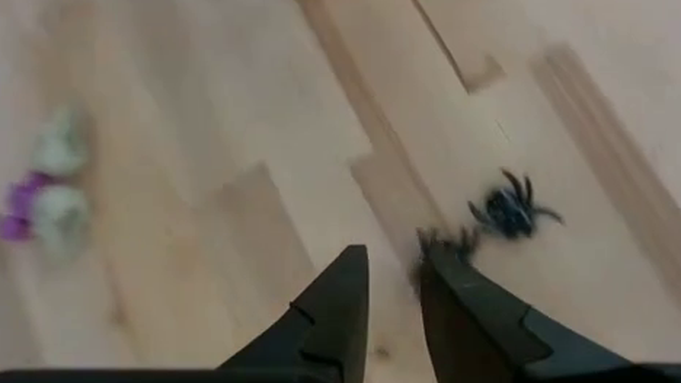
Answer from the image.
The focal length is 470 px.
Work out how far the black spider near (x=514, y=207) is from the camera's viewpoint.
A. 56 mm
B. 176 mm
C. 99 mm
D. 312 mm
B
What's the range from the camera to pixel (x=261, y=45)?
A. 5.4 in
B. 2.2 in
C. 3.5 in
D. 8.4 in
D
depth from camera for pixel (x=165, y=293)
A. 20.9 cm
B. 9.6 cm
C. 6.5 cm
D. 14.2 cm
A
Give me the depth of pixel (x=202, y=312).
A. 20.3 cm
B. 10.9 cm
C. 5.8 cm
A
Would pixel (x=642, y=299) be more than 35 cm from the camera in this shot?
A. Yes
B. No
B
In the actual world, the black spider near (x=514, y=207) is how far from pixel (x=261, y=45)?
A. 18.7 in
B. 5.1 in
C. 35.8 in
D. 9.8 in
B
